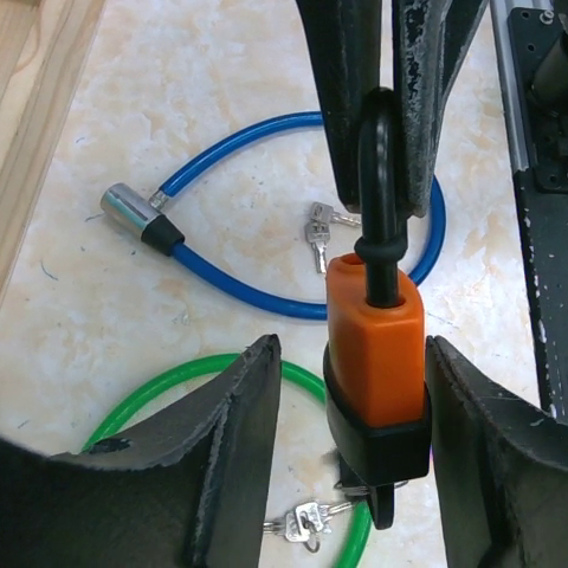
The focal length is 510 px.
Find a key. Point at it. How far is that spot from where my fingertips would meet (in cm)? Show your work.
Where the fingertips would meet: at (352, 350), depth ≈ 14.9 cm
Key: at (317, 231), depth ≈ 39.8 cm
Ahead = object depth - fingertip depth = 39.8 - 14.9 = 24.9 cm
Right of the fingertips ≈ -2.7 cm
Down from the fingertips ≈ -6.0 cm
Total distance = √(ahead² + right² + down²) = √(24.9² + (-2.7)² + (-6.0)²) = 25.8 cm
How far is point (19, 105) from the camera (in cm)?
33.6
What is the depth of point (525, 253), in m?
0.429
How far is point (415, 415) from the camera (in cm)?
11.2
